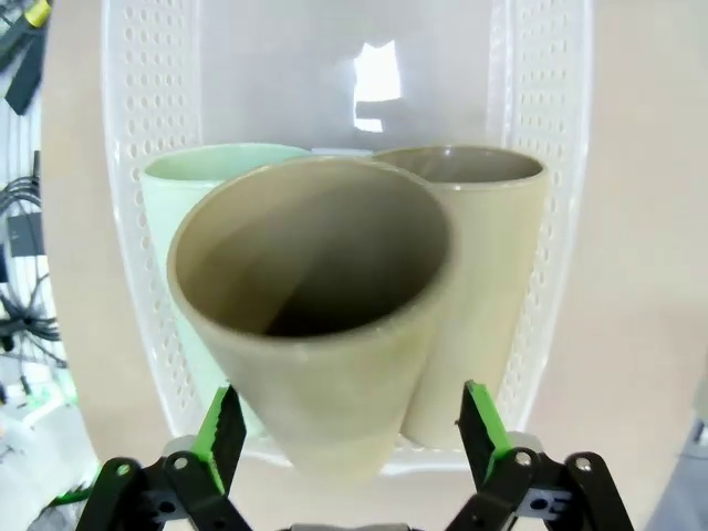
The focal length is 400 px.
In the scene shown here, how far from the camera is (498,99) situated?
231mm

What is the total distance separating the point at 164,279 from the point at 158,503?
0.137 metres

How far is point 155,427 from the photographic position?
31.8 cm

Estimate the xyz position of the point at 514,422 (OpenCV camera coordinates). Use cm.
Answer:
(8.9, 8.0, 20.5)

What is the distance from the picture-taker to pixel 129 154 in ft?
0.556

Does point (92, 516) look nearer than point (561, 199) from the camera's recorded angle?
Yes

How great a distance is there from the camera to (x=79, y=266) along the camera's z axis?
286 mm

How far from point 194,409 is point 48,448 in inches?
15.30

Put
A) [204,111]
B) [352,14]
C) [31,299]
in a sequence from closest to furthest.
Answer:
[352,14] < [204,111] < [31,299]

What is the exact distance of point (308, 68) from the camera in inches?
9.28

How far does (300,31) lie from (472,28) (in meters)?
0.113

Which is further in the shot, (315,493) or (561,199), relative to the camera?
(315,493)

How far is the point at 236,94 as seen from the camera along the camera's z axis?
24.4cm

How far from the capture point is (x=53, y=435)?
0.424m

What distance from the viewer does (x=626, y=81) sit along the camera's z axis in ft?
0.704

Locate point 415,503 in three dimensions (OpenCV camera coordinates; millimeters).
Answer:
(52, 197, 314)

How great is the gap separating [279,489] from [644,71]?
45.4 centimetres

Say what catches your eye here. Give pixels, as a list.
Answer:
- mint cup (198, 165)
